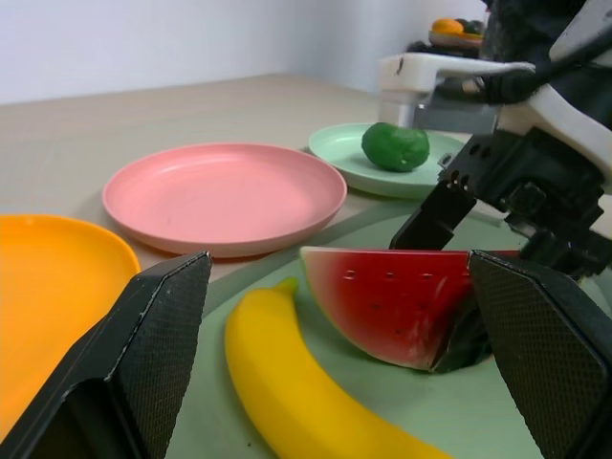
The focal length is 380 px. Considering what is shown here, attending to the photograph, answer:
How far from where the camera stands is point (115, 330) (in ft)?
0.203

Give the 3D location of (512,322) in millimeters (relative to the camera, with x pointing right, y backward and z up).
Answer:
(44, -80, -20)

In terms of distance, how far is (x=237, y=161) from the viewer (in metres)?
0.407

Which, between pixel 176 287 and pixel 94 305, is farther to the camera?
pixel 94 305

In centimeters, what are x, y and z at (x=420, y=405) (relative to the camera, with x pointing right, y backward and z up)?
(5.3, -17.4, -8.1)

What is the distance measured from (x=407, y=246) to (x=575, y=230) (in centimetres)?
8.9

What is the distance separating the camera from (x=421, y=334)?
6.87 inches

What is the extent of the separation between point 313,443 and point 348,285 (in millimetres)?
67

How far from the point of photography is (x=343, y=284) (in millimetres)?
172

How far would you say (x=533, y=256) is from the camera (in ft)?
0.475

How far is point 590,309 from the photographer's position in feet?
0.218

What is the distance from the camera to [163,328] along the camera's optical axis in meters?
0.070

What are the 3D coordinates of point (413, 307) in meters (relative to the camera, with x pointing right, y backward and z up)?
(0.048, -0.170, -0.034)

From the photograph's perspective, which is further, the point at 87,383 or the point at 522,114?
the point at 522,114

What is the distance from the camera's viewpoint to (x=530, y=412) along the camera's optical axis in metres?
0.075

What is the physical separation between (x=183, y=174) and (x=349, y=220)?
0.172 metres

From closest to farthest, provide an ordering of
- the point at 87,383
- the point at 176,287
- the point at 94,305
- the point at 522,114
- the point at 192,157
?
1. the point at 87,383
2. the point at 176,287
3. the point at 522,114
4. the point at 94,305
5. the point at 192,157

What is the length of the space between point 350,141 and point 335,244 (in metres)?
0.231

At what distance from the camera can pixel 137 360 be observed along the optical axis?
0.201ft

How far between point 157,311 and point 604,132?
153 mm

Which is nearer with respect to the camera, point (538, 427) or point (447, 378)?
point (538, 427)

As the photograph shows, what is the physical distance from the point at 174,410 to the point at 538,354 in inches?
2.82

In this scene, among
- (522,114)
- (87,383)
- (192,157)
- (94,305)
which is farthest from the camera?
(192,157)
